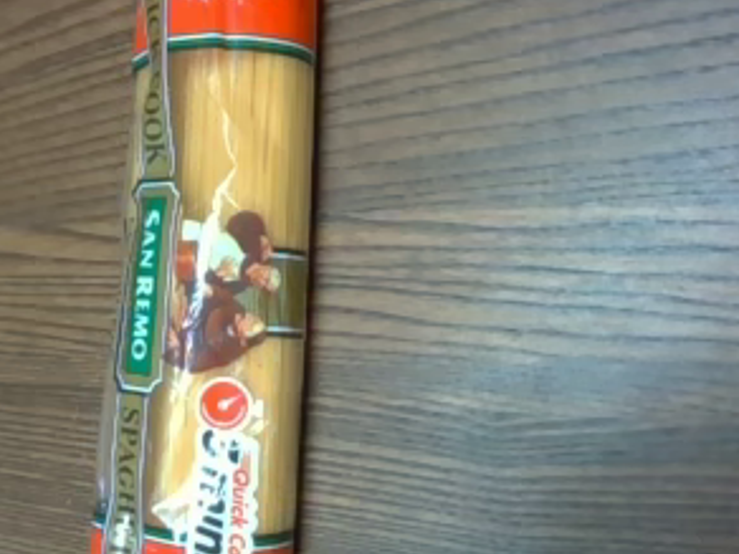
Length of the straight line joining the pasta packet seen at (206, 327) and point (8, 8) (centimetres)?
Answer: 21.3 cm
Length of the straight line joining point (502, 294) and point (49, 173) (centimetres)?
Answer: 21.5 cm
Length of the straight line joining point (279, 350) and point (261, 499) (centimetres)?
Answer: 5.4 cm
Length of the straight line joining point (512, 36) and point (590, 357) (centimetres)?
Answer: 12.0 cm
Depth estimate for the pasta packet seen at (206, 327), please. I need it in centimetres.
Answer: 29.2 cm
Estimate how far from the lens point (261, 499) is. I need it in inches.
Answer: 11.5 in
